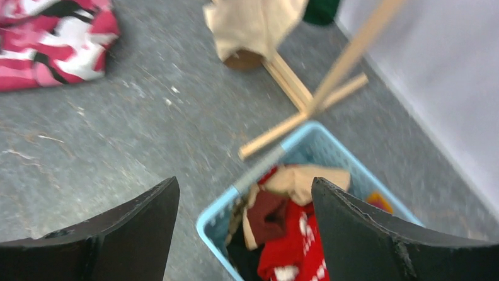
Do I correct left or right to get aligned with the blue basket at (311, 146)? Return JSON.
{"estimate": "right"}
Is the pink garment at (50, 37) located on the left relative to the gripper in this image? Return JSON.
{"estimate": true}
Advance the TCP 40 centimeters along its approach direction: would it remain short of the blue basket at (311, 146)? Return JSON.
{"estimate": false}
